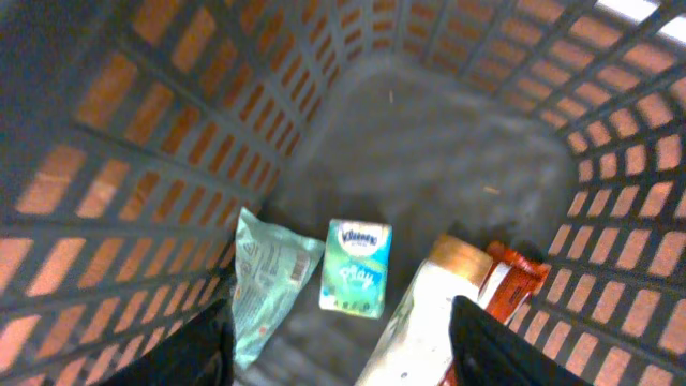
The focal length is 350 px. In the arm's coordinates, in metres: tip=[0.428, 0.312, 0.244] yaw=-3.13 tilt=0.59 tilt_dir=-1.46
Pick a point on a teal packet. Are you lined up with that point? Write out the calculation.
Teal packet: at (358, 240)
Going straight down, the gripper lands at: (358, 266)
Error right in the picture: about 0.000 m
Error up in the picture: about 0.021 m
Picture right, in the arm's axes = (cos(yaw), sin(yaw)) = (cos(-3.13), sin(-3.13)) = (-1.000, -0.012)
Picture up, in the arm's axes = (-sin(yaw), cos(yaw)) = (0.012, -1.000)
Move = error right * picture right + error up * picture up = 0.000 * (-1.000, -0.012) + 0.021 * (0.012, -1.000) = (0.000, -0.021) m
Goal = tip + move = (0.428, 0.312) + (0.000, -0.021) = (0.428, 0.291) m
Length of the move = sqrt(0.000^2 + (-0.021)^2) = 0.021 m
Lined up (within 0.02 m)? 0.021 >= 0.02, so no
